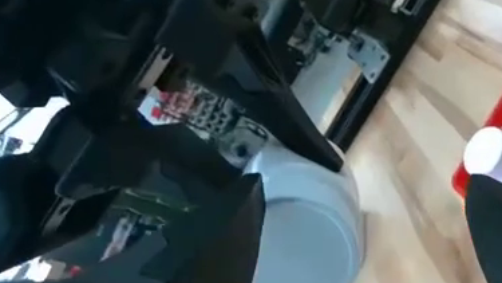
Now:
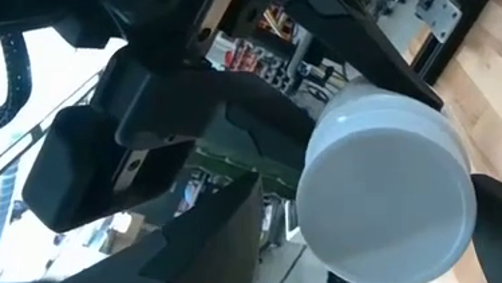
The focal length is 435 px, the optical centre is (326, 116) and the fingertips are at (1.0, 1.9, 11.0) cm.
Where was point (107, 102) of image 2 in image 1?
[46, 154]
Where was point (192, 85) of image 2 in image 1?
[129, 142]
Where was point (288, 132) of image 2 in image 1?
[213, 182]
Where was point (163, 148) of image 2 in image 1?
[96, 194]
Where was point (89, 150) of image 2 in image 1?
[23, 199]
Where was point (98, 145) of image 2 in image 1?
[32, 193]
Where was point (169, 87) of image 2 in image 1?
[108, 145]
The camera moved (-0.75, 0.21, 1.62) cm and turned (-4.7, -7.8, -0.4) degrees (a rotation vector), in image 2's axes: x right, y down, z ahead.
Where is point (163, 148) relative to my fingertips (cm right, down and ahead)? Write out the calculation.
Same point in image 1: (96, 194)
Lens distortion: small
Without the rotation = (96, 194) rotated by (4.7, 7.8, 0.4) degrees = (169, 153)
Disparity in x = 169 - 163 = 6 px, too small to triangulate
Estimated depth ≈ 16.4 cm
Right of the camera = (x - centre x) · depth / focal length = (163 - 326) · 16.4 / 435 = -6.1 cm
Down from the camera = (y - centre y) · depth / focal length = (148 - 116) · 16.4 / 435 = 1.2 cm
From the fingertips = (right, down, depth) - fingertips = (-6.1, 1.2, 16.4) - (1.0, 1.9, 11.0) = (-7.1, -0.7, 5.4) cm
If I closed now, would that point be between the fingertips? no
